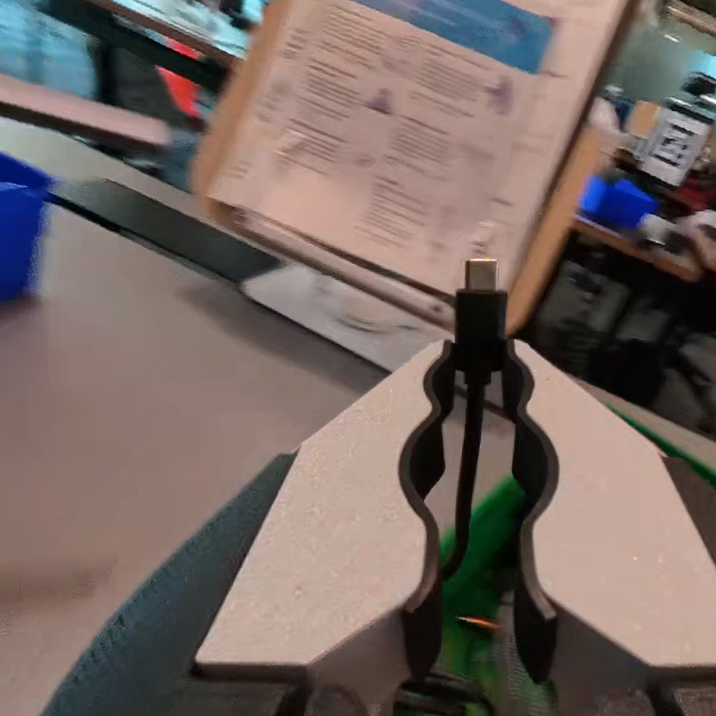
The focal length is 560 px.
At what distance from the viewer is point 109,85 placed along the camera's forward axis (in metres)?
2.596

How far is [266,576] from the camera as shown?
7.6 centimetres

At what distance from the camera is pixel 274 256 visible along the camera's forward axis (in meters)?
0.770

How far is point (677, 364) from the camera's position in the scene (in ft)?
7.660

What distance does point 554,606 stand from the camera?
0.064 metres

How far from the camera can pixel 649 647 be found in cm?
5.7

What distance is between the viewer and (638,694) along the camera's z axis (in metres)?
0.053

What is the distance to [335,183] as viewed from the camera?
1.802ft
